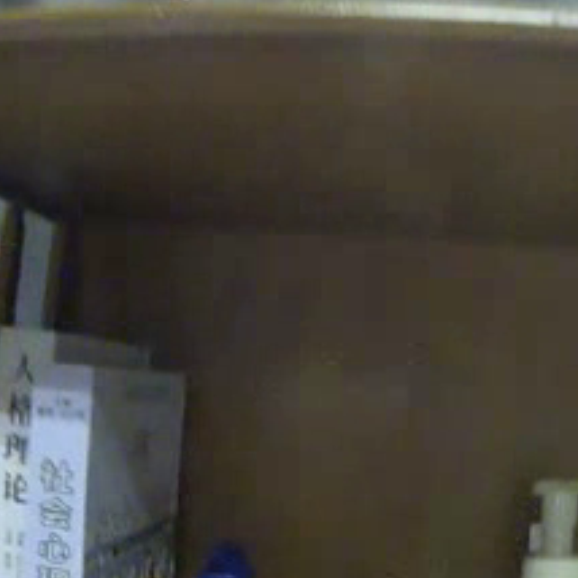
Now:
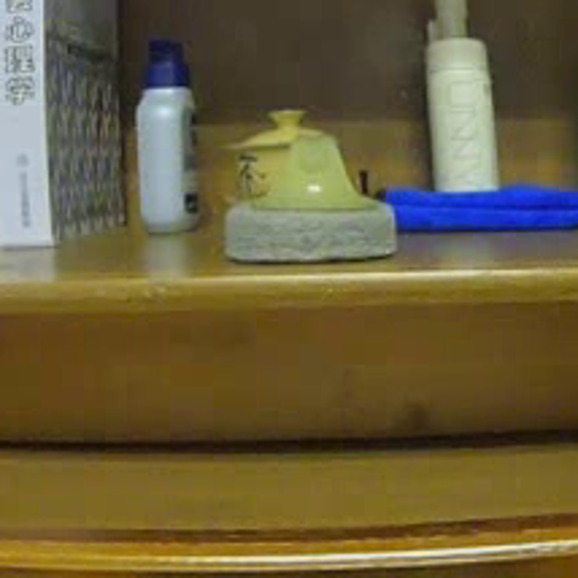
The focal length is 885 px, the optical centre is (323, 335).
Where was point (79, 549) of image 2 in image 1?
out of view
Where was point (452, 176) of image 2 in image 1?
out of view
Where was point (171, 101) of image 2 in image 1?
out of view
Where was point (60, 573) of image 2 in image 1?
out of view
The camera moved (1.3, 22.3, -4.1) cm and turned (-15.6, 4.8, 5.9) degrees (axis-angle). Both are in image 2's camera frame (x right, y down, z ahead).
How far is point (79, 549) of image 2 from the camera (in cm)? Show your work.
In image 1: out of view, so can't triangulate
Depth ≈ 14.4 cm
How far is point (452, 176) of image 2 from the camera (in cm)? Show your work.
In image 1: out of view, so can't triangulate
Depth ≈ 57.6 cm
